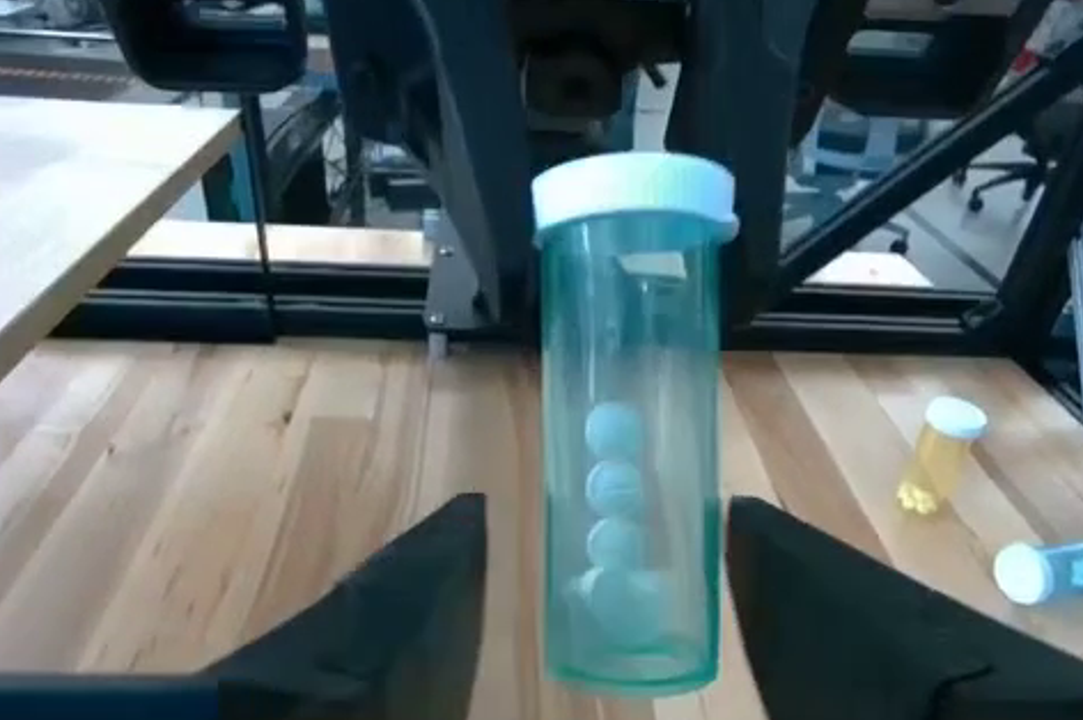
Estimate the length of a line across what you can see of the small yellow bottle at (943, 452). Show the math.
Actual span ~ 6.6 cm
Edges: (920, 515), (963, 399)
Span in the image = sqrt((963 - 920)**2 + (515 - 399)**2) = 124 px
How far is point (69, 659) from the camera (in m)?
0.284
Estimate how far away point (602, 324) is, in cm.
9.8
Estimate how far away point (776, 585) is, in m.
0.089
